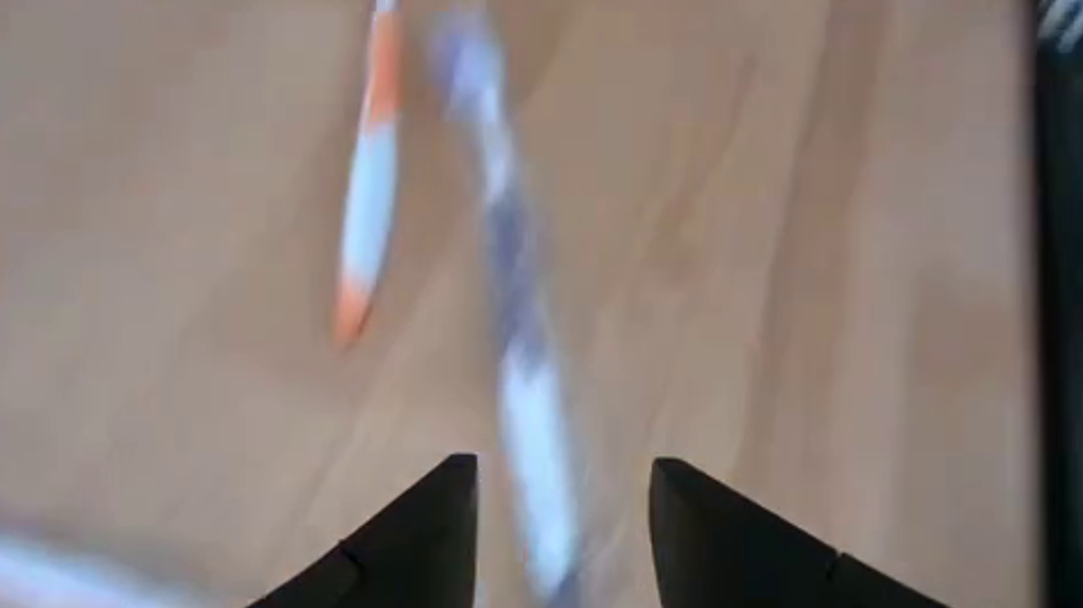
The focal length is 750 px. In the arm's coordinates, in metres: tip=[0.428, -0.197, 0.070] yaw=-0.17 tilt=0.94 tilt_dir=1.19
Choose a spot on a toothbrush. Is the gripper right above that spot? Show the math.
Toothbrush: pixel (469, 49)
Going straight down, the gripper lands at: (453, 603)
Gap right in the picture ≈ -0.001 m
Gap up in the picture ≈ 0.185 m
Picture right, in the arm's axes = (cos(yaw), sin(yaw)) = (cos(-0.17), sin(-0.17)) = (0.986, -0.169)
Picture up, in the arm's axes = (-sin(yaw), cos(yaw)) = (0.169, 0.986)
Move = gap right · picture right + gap up · picture up = -0.001 · (0.986, -0.169) + 0.185 · (0.169, 0.986) = (0.030, 0.183) m
Target = tip + move = (0.428, -0.197) + (0.030, 0.183) = (0.458, -0.014) m
Distance to move = √(0.030² + 0.183²) = 0.185 m
Lined up (within 0.02 m)? 0.185 ≥ 0.02, so no
